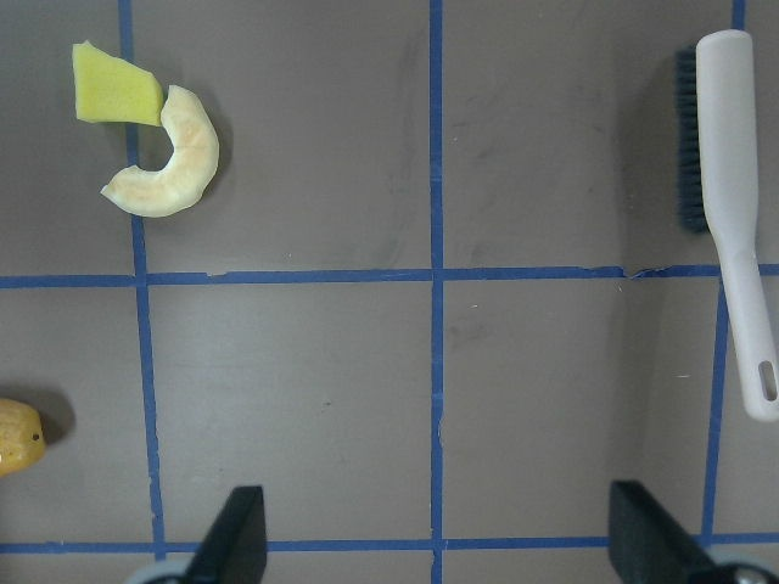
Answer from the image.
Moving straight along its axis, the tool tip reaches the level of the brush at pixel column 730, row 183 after 249 millimeters.
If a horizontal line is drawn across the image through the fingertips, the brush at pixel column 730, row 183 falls above it.
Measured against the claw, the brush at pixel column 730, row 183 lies right.
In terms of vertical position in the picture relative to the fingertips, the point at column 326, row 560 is further down.
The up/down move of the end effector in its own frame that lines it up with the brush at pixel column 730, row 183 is 113 millimeters up.
